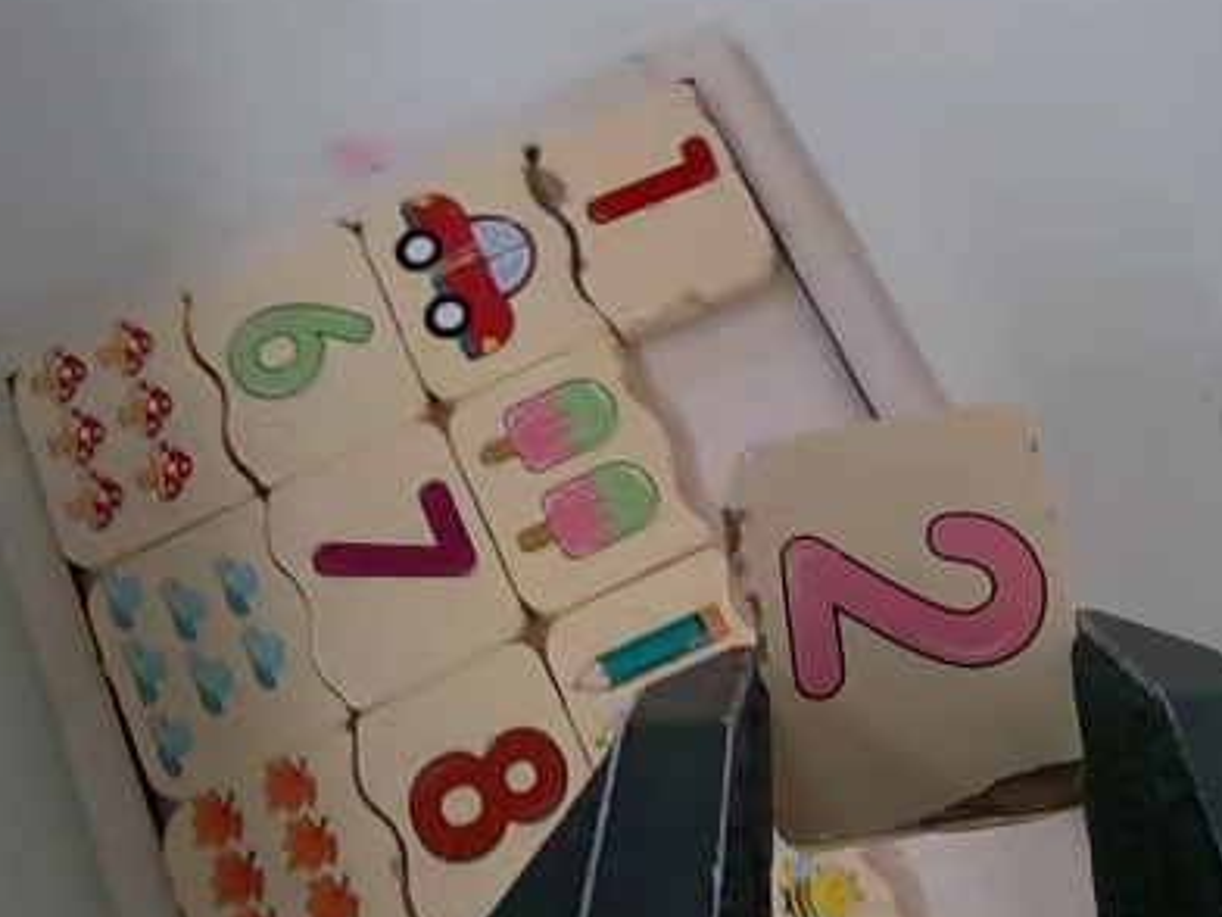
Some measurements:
[INFO] the tile @ (381, 538) width estimate (m): 0.026
